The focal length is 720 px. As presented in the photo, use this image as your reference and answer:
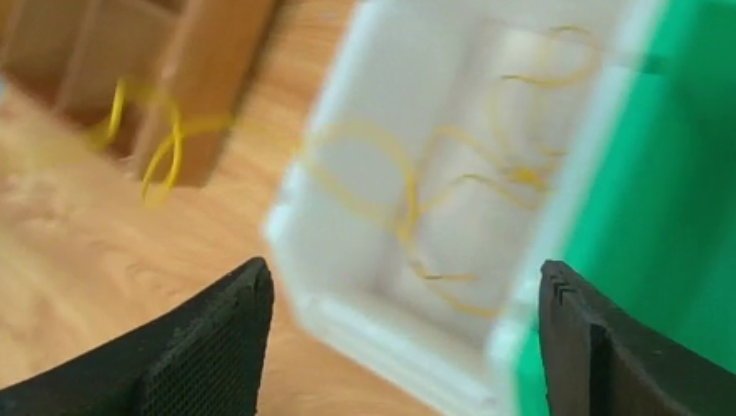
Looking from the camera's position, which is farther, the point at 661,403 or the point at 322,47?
the point at 322,47

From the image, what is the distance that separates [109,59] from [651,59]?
345 mm

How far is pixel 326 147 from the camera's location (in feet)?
0.965

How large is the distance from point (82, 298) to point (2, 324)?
0.275 ft

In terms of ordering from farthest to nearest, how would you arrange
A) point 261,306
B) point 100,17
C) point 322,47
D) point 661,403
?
1. point 100,17
2. point 322,47
3. point 261,306
4. point 661,403

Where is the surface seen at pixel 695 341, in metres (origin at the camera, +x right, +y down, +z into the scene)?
(0.126, 0.051, 0.266)

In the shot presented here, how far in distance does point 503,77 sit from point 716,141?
0.101 meters

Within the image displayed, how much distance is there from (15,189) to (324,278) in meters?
0.330

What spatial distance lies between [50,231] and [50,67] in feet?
0.372

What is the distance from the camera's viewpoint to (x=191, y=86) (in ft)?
1.308

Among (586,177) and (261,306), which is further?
(586,177)

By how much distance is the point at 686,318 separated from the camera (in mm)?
270

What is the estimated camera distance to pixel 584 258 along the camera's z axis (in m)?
0.220

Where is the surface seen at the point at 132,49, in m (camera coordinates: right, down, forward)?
(-0.146, -0.100, 0.461)

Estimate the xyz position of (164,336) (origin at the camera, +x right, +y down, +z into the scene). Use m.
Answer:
(-0.028, 0.018, 0.104)

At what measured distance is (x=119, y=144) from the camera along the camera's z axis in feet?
1.414

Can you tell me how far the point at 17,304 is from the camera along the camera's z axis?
1.696 ft

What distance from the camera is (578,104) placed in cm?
30.9

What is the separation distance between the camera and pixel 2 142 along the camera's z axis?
0.568 meters

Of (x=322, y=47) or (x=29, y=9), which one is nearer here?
(x=322, y=47)

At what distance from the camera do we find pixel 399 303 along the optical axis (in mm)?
342

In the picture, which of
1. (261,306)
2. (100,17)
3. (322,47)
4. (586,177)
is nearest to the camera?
(261,306)

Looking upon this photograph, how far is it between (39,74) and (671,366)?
51.0cm
